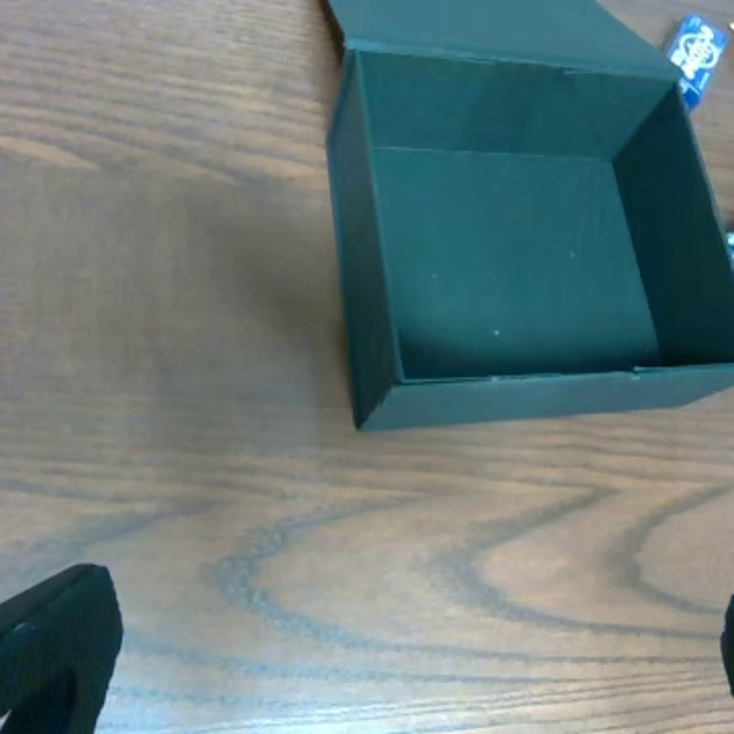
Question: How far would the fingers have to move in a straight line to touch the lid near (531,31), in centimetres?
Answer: 38.2 centimetres

